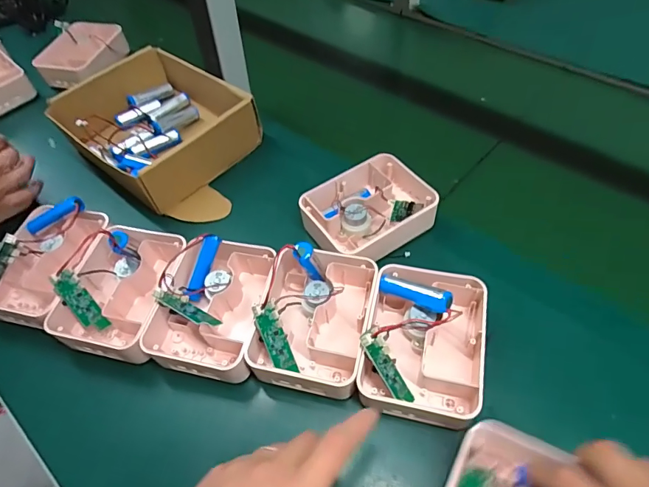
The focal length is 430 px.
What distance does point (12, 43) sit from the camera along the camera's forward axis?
2.613ft

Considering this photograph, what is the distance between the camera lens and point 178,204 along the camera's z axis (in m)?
0.527

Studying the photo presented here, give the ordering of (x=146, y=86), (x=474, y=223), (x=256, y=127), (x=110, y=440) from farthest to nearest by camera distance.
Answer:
1. (x=146, y=86)
2. (x=256, y=127)
3. (x=474, y=223)
4. (x=110, y=440)

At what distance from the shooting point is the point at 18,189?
0.481 m

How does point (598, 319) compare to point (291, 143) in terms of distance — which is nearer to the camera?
point (598, 319)

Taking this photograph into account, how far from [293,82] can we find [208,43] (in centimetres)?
16.1

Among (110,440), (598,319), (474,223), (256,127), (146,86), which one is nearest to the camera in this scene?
(110,440)

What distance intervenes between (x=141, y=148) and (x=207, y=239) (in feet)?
0.767

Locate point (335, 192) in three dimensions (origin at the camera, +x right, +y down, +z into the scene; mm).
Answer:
(12, -57, 490)

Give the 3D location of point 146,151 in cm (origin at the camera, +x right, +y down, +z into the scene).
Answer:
(-23.5, -12.1, 57.4)

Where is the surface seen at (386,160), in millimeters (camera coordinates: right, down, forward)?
(72, -96, 503)

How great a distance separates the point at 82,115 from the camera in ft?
1.892

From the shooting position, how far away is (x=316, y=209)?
468 mm

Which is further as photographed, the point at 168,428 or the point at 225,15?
the point at 225,15

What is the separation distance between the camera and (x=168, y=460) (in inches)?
14.63

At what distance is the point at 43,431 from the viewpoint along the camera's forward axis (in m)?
0.394

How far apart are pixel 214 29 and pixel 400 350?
0.422 meters

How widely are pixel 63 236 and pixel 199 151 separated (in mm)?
172

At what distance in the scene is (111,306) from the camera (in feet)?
1.379

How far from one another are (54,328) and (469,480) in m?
0.378

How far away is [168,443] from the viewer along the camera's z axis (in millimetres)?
379

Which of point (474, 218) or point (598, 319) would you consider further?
point (474, 218)

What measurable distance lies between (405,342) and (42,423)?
1.124 ft
